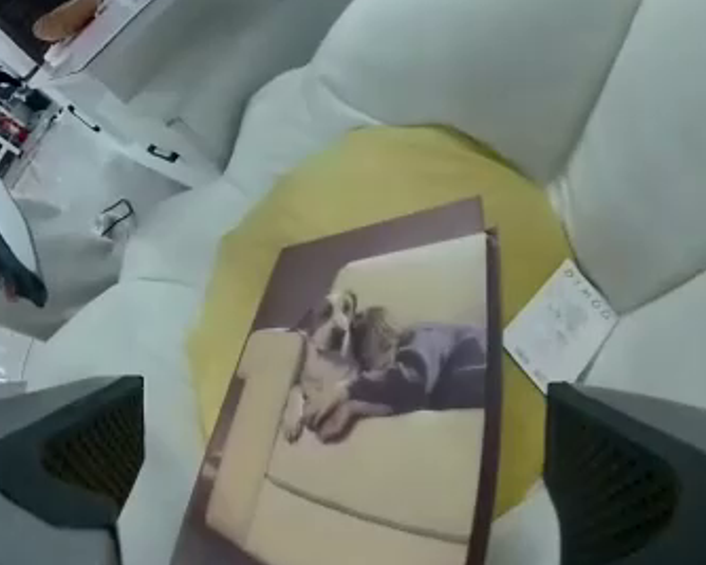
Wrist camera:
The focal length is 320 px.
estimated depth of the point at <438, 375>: 5 in
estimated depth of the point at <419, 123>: 11 in
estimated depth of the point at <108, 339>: 11 in
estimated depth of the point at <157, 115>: 14 in
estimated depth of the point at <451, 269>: 6 in
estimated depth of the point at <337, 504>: 5 in
